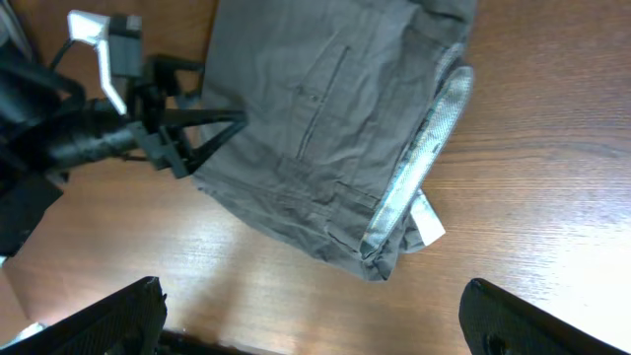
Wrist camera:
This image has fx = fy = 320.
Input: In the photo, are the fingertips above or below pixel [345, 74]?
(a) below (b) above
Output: (a)
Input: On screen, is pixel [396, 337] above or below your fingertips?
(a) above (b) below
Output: (b)
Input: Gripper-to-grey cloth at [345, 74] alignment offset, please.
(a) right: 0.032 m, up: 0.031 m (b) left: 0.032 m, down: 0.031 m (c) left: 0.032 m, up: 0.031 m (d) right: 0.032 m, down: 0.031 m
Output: (a)
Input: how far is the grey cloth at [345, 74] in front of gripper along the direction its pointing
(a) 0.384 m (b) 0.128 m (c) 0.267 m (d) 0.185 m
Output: (c)
